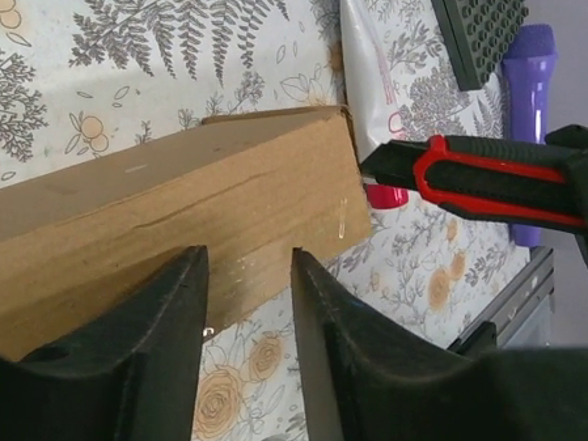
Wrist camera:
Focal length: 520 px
- How far are the long brown block at (106, 227) and the knife at (473, 174) from each other?
- ~13.6 centimetres
- Which one is farther, camera-wise: the long brown block at (106, 227) or pixel (558, 147)?
- I think pixel (558, 147).
- What is the depth separation between pixel (186, 42) and pixel (582, 34), the farther of the two?
- 32.9 centimetres farther.
